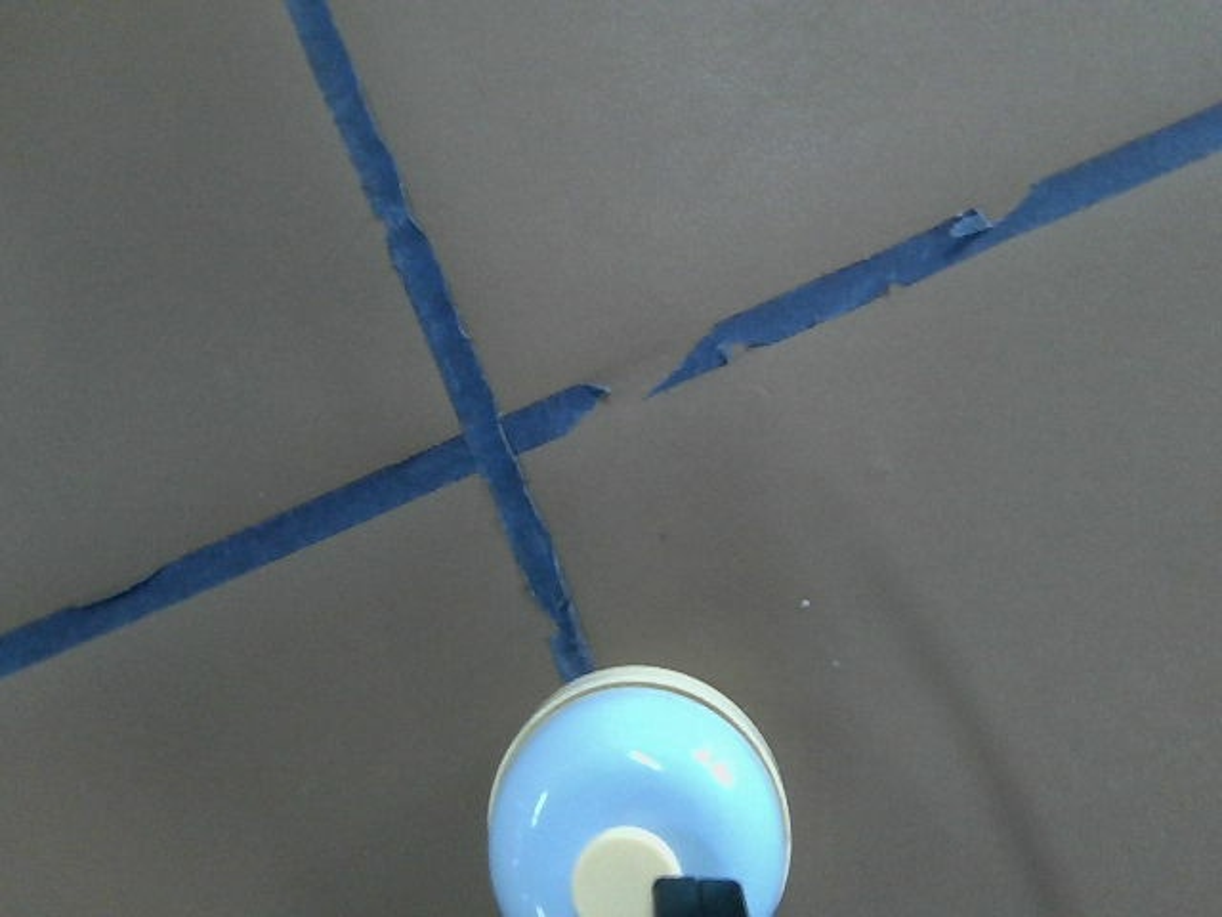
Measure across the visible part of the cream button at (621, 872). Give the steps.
Actual size ~ 1.9 cm
Endpoints: (573, 872), (680, 872)
Size in the image = 680 - 573 = 107 px
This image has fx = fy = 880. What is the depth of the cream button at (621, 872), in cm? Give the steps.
Depth = focal length * actual size / size in the image = 880 * 1.9 / 107 = 15.6 cm
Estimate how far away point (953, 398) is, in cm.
20.2
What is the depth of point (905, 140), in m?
0.208
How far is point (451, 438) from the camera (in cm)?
21.2
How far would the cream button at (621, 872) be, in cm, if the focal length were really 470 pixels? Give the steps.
Depth = focal length * actual size / size in the image = 470 * 1.9 / 107 = 8.3 cm
